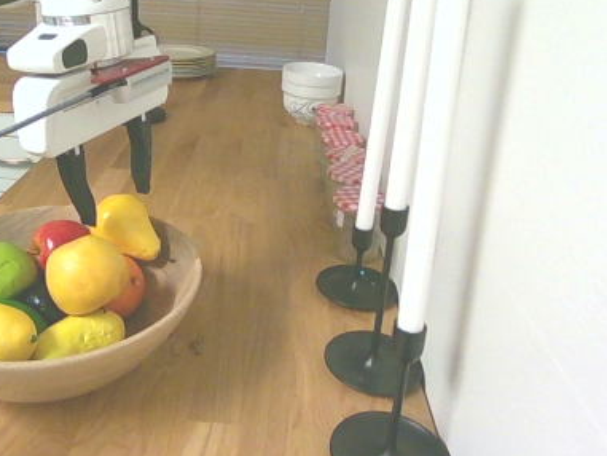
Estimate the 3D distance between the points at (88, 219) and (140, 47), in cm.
19.3
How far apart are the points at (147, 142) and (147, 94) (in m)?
0.06
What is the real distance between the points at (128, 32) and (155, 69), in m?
0.09
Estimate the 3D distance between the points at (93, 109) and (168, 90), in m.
0.12
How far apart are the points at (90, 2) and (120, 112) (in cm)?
12.6
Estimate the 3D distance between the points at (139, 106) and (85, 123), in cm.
8.3
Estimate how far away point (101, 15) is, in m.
0.59
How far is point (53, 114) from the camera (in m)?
0.59
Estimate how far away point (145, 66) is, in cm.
69.4
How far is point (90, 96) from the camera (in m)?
0.62
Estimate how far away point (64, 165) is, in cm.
63.4
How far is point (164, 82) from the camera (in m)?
0.72
